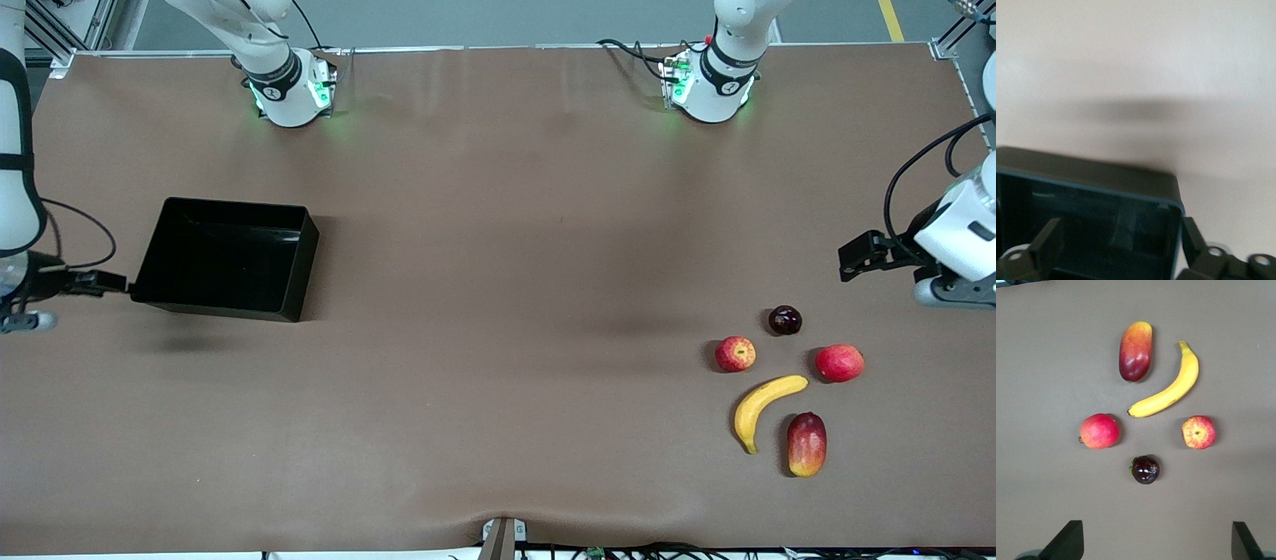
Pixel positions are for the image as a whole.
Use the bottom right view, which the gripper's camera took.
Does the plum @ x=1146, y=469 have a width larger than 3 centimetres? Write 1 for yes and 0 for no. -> 1
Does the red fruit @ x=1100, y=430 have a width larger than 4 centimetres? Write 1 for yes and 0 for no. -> 1
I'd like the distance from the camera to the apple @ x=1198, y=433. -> 49.4 centimetres
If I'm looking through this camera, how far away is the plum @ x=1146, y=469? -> 52.5 centimetres
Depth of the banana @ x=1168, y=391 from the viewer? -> 51.5 centimetres
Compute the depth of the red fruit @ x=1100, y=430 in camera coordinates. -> 50.9 centimetres
